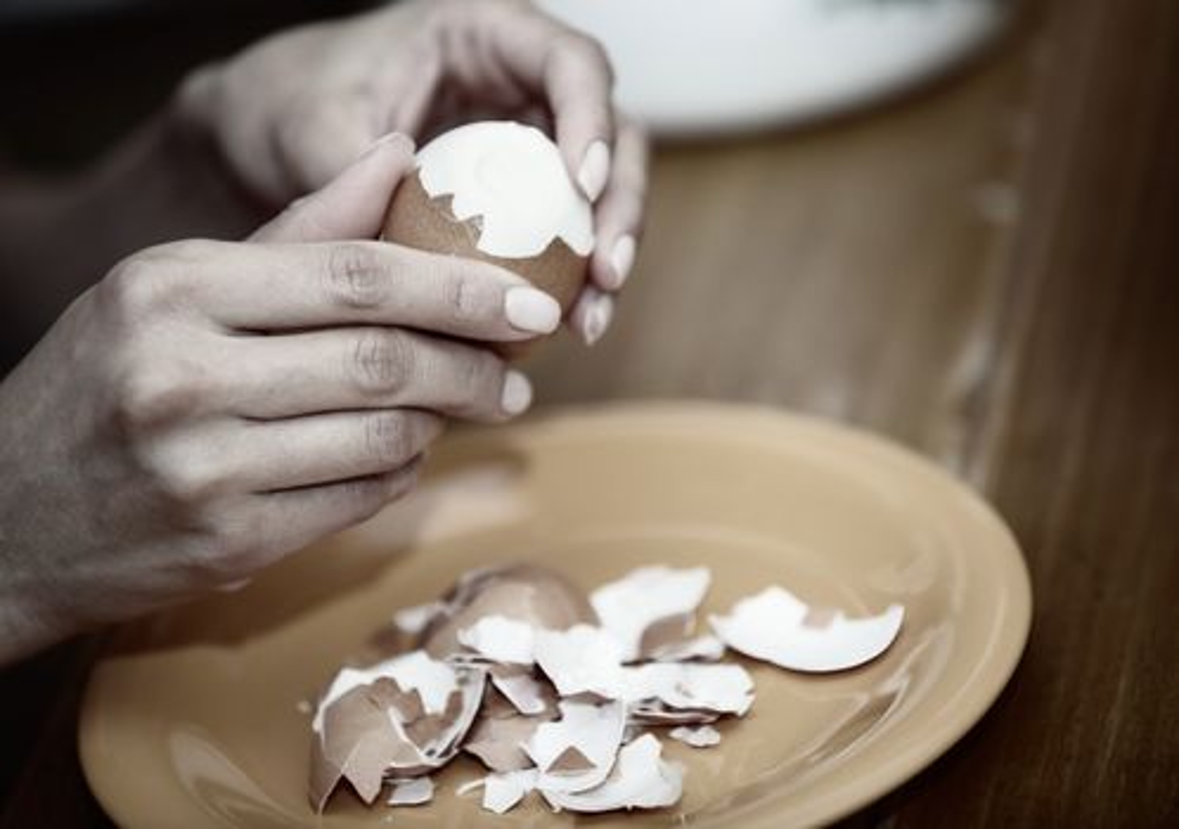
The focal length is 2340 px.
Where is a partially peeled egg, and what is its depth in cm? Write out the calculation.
Pixel: (498, 204)
Endpoints: (415, 171), (593, 245)
Span in pixels = √((593 - 415)² + (245 - 171)²) = 193 px
Real span ≈ 4.3 cm
Depth = focal length × real span / span in pixels = 2340 × 4.3 / 193 = 52.1 cm
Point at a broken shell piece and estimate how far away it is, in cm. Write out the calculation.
Pixel: (803, 635)
Endpoints: (711, 621), (893, 640)
Span in pixels = √((893 - 711)² + (640 - 621)²) = 183 px
Real span ≈ 4.1 cm
Depth = focal length × real span / span in pixels = 2340 × 4.1 / 183 = 52.4 cm
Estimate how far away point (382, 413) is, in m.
0.503
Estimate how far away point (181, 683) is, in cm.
53.4
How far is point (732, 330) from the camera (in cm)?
68.4
